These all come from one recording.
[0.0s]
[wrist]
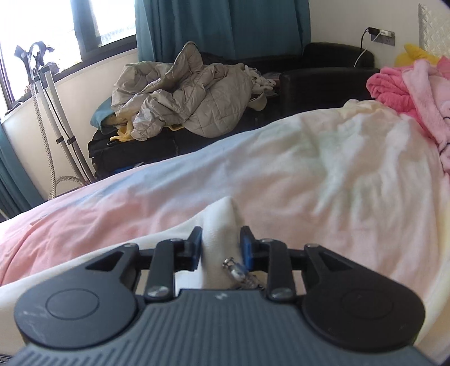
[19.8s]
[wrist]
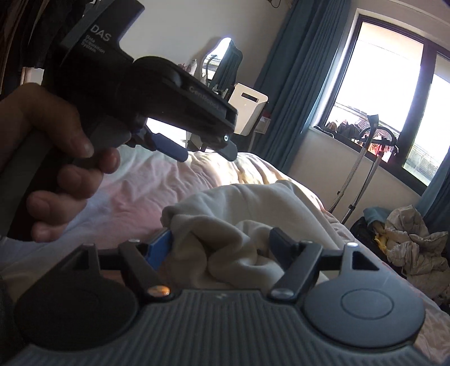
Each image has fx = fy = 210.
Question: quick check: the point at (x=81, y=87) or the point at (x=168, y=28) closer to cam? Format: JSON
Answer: {"value": "point at (x=81, y=87)"}

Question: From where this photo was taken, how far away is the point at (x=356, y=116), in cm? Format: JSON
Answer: {"value_cm": 159.3}

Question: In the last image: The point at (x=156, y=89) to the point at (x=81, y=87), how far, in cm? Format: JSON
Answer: {"value_cm": 4.5}

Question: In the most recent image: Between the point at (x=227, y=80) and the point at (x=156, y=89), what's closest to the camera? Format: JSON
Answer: {"value": "point at (x=156, y=89)"}

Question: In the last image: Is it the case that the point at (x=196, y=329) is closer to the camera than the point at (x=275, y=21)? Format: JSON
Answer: {"value": true}

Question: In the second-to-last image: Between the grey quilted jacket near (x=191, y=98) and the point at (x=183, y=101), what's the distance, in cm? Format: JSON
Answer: {"value_cm": 3.0}

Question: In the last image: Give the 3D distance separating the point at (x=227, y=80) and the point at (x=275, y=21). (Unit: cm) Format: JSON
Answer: {"value_cm": 87.1}

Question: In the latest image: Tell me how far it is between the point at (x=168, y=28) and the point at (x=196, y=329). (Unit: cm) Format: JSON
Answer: {"value_cm": 162.2}

